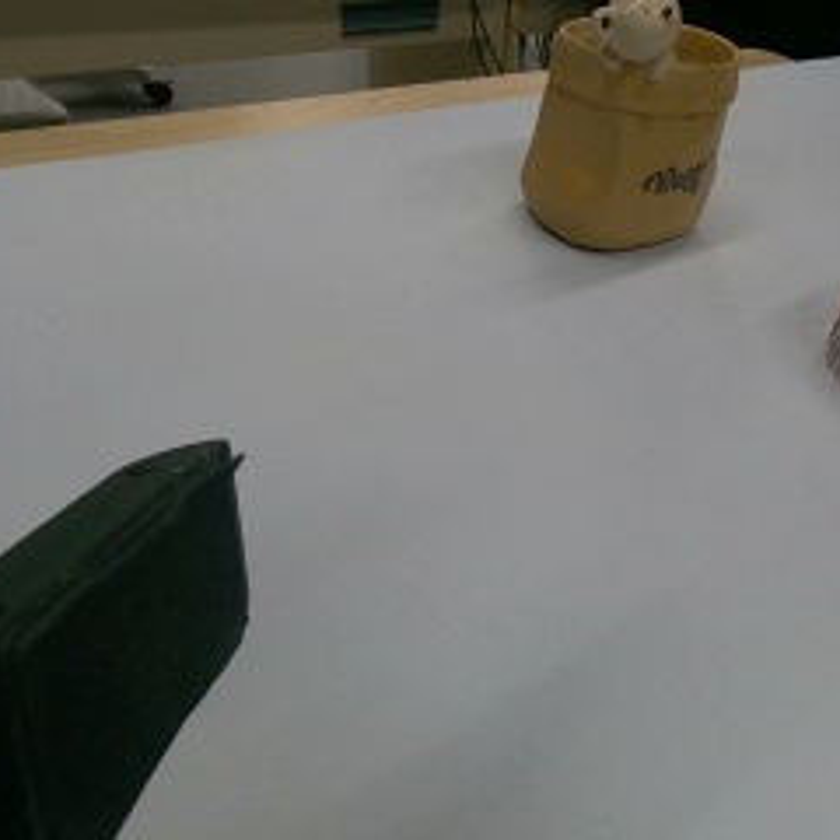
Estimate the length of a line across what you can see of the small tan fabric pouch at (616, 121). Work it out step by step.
Real size: about 7.5 cm
Edge pixels: (541, 104), (718, 146)
Size in pixels = sqrt((718 - 541)^2 + (146 - 104)^2) = 182 px
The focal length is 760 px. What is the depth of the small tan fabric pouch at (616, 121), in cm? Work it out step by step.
Depth = focal length * real size / size in pixels = 760 * 7.5 / 182 = 31.3 cm
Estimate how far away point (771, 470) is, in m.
0.23
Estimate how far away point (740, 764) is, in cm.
16.1
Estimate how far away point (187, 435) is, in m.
0.22
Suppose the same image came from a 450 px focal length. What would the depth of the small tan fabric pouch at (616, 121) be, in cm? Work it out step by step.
Depth = focal length * real size / size in pixels = 450 * 7.5 / 182 = 18.5 cm
